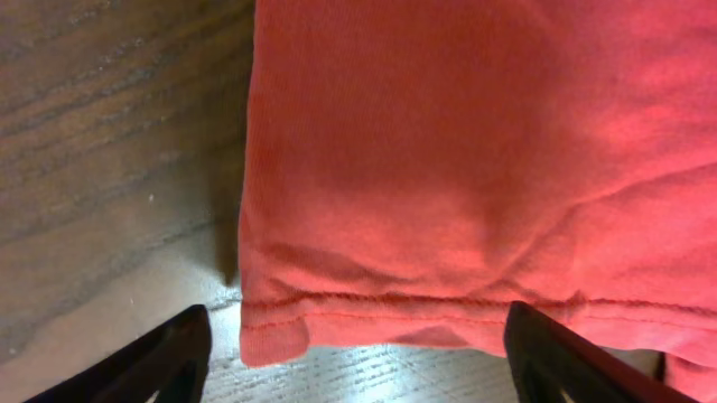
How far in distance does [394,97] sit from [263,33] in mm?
36

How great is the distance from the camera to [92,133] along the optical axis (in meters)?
0.093

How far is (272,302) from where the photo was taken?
0.352 feet

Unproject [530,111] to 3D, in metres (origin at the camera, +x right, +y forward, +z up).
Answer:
(0.047, 0.097, 0.024)

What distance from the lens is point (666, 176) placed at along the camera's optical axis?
10.2cm

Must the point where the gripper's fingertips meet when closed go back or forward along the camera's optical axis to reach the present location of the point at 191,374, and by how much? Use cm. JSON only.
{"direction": "back", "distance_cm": 2.5}

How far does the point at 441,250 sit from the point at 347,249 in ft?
0.089

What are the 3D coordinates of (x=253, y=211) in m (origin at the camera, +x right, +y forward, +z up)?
(-0.028, 0.100, -0.003)

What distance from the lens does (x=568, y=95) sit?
0.096 m

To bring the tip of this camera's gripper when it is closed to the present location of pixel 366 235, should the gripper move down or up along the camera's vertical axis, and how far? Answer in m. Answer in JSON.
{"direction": "up", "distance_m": 0.025}

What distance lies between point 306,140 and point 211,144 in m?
0.025

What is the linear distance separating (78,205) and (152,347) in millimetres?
57

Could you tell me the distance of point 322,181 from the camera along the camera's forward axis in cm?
9.8

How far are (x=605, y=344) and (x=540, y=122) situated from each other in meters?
0.077

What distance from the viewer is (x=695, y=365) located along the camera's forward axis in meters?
0.120

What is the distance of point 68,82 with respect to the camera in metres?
0.089

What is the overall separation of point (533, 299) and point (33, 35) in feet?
0.490

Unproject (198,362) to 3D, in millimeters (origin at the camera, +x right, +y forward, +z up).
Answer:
(-32, 73, -33)

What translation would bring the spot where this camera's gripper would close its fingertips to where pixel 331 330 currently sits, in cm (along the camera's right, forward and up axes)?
(-0.7, 1.7, -0.5)

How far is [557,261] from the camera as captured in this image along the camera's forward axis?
10.5 cm

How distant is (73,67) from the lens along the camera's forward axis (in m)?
0.088

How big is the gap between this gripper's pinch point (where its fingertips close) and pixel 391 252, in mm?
24
